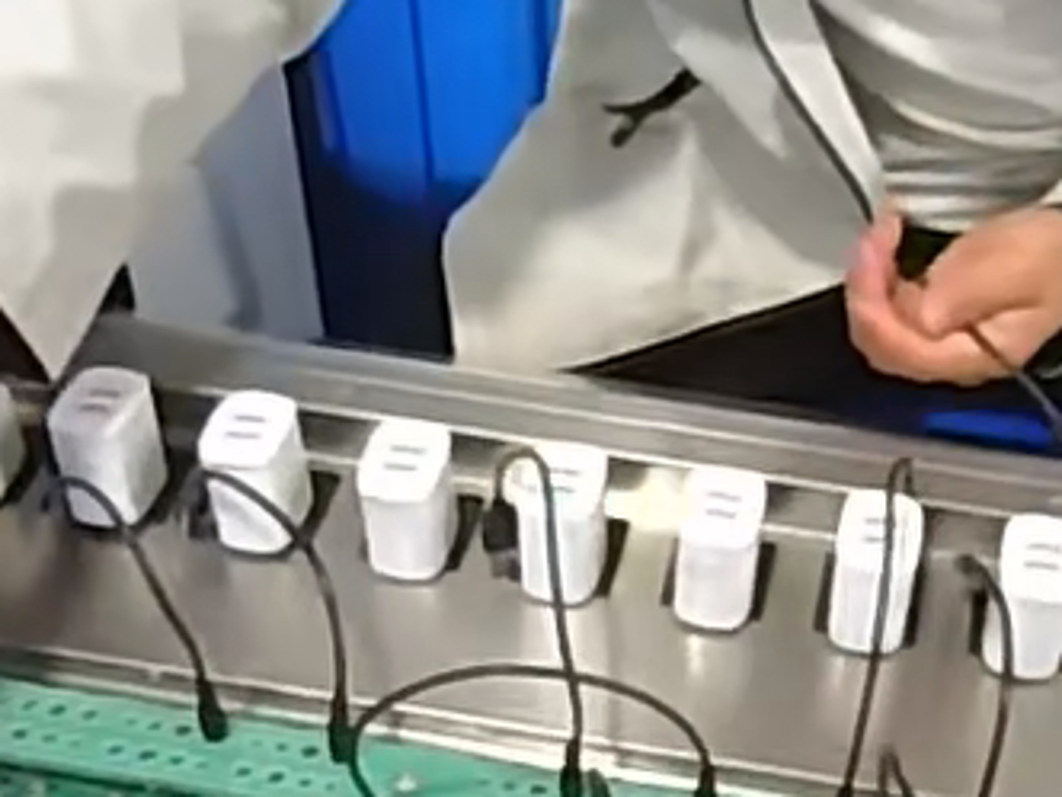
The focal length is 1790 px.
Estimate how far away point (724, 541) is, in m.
0.67
